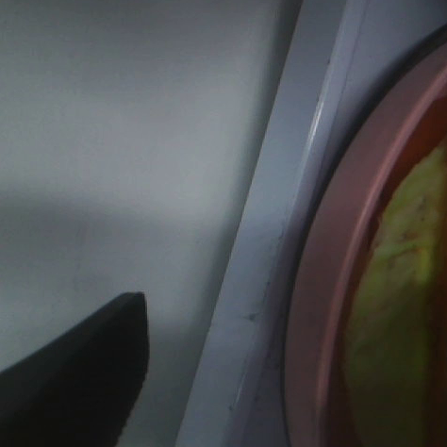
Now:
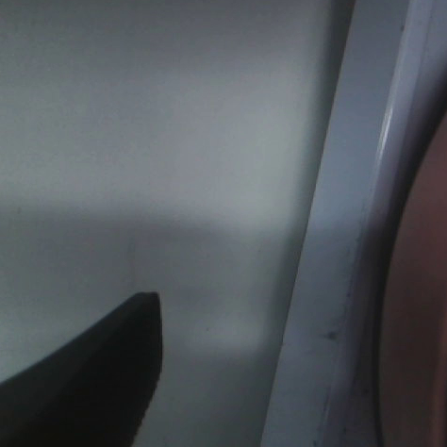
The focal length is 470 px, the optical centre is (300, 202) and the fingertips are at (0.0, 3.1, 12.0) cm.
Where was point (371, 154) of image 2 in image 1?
[295, 166]
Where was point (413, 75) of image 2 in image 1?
[334, 103]
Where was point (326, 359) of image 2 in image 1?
[246, 337]
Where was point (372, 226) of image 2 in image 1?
[292, 227]
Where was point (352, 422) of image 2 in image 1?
[264, 390]
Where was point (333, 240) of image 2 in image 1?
[259, 233]
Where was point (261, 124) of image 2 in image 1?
[206, 127]
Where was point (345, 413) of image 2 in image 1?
[258, 378]
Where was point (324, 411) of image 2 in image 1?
[241, 380]
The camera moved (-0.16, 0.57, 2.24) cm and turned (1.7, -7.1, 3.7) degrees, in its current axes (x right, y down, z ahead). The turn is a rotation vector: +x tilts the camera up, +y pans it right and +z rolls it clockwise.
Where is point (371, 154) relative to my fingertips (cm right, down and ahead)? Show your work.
In image 1: (295, 166)
Lens distortion: small
Corrected for the turn = (295, 166) rotated by (-1.7, 7.1, -3.7) degrees = (352, 178)
Shift in y = 178 − 154 = 24 px
Pixels from centre = 178 − 202 = -24 px
Depth = (focal length × move down − pixels from centre × move ahead) ÷ shift = (470 × 0.57 − (-24) × 2.24) ÷ 24 = (267.9 − (-53.76)) ÷ 24 = 321.66 ÷ 24 = 13.4 cm
Right of the camera = (x − centre x) × depth ÷ focal length = (371 − 300) × 13.4 ÷ 470 = 2.0 cm
Down from the camera = (y − centre y) × depth ÷ focal length = (154 − 202) × 13.4 ÷ 470 = -1.4 cm
Offset = (right, down, depth) − fingertips = (2.0, -1.4, 13.4) − (0.0, 3.1, 12.0) = (2.0, -4.5, 1.4) cm
Would closing now pinch that exact spot? no
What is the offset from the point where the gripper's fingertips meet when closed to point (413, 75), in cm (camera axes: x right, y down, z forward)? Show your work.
In image 1: (334, 103)
Lens distortion: small
Corrected for the turn = (334, 103) rotated by (-1.7, 7.1, -3.7) degrees = (387, 112)
Shift in y = 112 − 75 = 37 px
Pixels from centre = 112 − 202 = -90 px
Depth = (focal length × move down − pixels from centre × move ahead) ÷ shift = (470 × 0.57 − (-90) × 2.24) ÷ 37 = (267.9 − (-201.6)) ÷ 37 = 469.5 ÷ 37 = 12.7 cm
Right of the camera = (x − centre x) × depth ÷ focal length = (413 − 300) × 12.7 ÷ 470 = 3.1 cm
Down from the camera = (y − centre y) × depth ÷ focal length = (75 − 202) × 12.7 ÷ 470 = -3.4 cm
Offset = (right, down, depth) − fingertips = (3.1, -3.4, 12.7) − (0.0, 3.1, 12.0) = (3.1, -6.5, 0.7) cm
Would closing now pinch that exact spot? no
